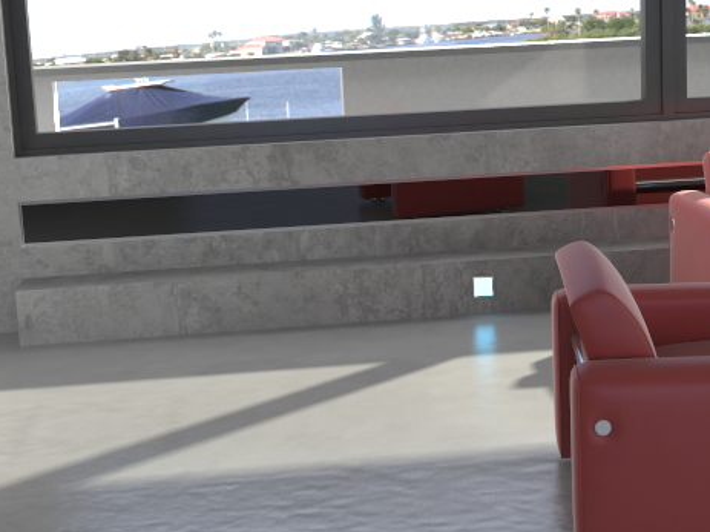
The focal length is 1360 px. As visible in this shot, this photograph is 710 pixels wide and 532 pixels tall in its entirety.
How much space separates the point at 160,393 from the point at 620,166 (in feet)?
9.87

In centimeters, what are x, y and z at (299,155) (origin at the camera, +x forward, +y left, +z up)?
(755, 31, 62)

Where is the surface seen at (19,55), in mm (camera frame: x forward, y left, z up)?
(7391, 1826, 1144)

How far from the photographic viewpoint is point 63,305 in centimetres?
728

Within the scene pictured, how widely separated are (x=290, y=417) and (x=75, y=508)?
46.2 inches

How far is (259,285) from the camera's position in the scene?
24.1 feet

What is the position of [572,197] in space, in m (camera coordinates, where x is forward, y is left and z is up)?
(7.73, -1.24, 0.40)

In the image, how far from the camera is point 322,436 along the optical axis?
5.65m

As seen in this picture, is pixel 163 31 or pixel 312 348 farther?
pixel 163 31

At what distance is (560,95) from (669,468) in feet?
13.2

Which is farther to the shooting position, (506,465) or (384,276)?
(384,276)

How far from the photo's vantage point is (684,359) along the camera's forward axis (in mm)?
4121

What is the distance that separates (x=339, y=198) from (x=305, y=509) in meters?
2.99

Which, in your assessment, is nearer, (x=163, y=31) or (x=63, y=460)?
(x=63, y=460)

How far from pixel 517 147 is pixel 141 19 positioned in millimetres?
2213

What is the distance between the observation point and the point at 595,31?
770 cm

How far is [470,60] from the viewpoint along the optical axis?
767 centimetres

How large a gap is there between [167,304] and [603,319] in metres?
3.60

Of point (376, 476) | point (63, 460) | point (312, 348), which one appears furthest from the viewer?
point (312, 348)

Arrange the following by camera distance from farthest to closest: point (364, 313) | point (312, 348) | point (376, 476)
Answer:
point (364, 313) → point (312, 348) → point (376, 476)

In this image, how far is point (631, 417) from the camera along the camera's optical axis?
13.3 feet

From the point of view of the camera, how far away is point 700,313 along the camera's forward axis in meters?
4.98

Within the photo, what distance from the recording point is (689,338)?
5.00 m
